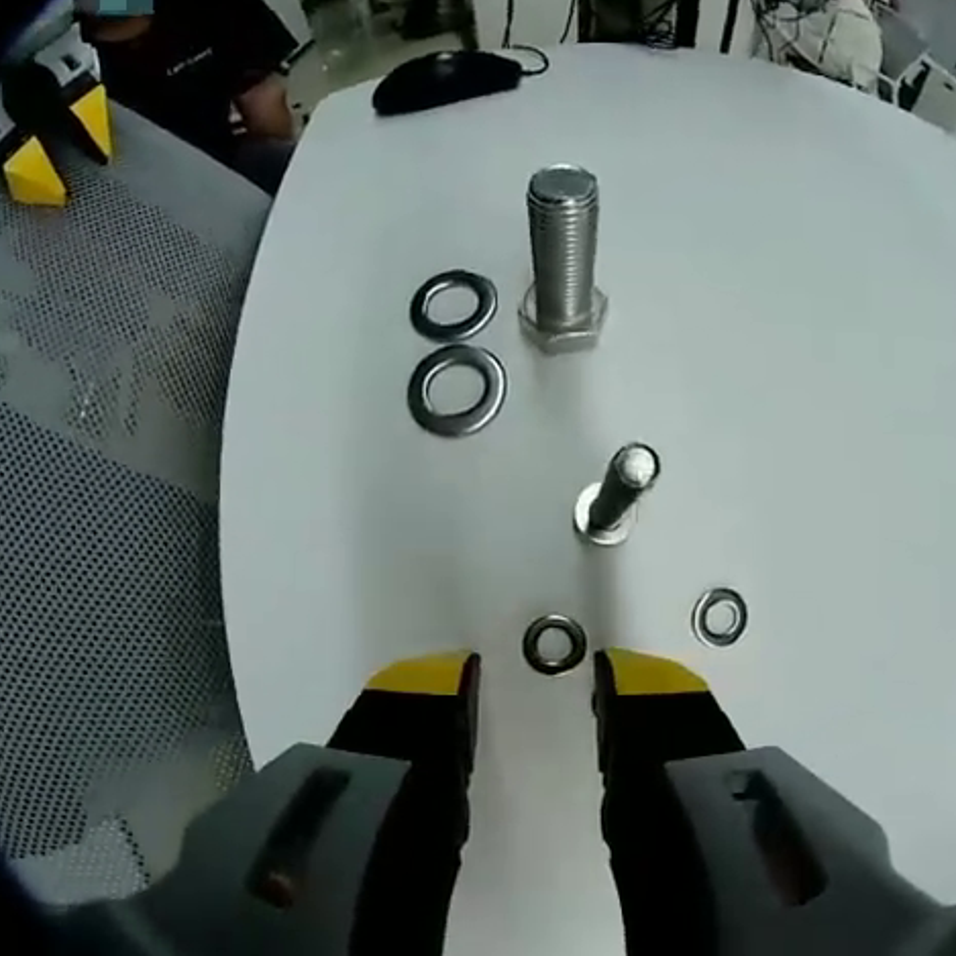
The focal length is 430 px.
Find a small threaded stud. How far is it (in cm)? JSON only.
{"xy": [616, 490], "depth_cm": 8.5}
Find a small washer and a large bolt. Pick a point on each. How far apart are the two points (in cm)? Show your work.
Small washer: at (555, 645), depth ≈ 12.6 cm
Large bolt: at (561, 257), depth ≈ 11.1 cm
Difference in the image plane ≈ 11.4 cm
Depth difference = 12.6 − 11.1 = 1.5 cm
Total distance = √(difference in the image plane² + depth difference²) = √(11.4² + 1.5²) = 11.5 cm
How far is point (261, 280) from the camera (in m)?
0.188
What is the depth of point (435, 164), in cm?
19.9
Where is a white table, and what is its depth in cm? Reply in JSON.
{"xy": [818, 306], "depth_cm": 15.1}
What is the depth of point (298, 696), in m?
0.126
